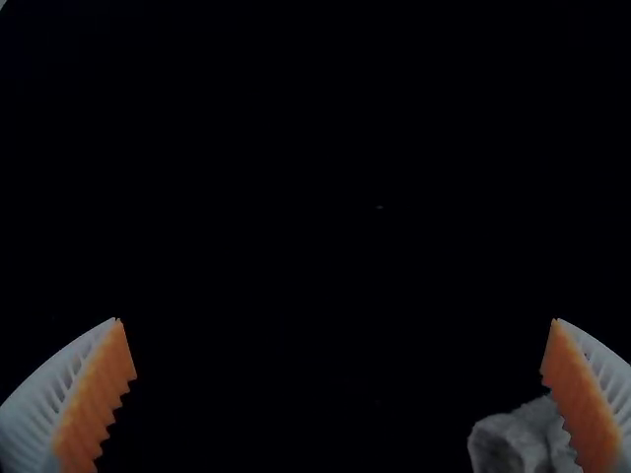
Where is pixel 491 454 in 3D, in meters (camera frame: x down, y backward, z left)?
(0.082, -0.193, -0.058)

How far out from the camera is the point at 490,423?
0.19 meters

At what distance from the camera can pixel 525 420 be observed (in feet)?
0.61

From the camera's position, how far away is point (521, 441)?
0.18 metres

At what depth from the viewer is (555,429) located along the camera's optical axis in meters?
0.18

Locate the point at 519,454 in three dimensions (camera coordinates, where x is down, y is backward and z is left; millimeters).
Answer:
(78, -179, -65)

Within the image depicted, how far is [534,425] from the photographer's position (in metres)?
0.18

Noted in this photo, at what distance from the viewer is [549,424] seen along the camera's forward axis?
0.18m

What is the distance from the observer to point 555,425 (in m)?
0.18

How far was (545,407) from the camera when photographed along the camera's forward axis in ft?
0.63

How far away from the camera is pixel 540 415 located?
18.8cm
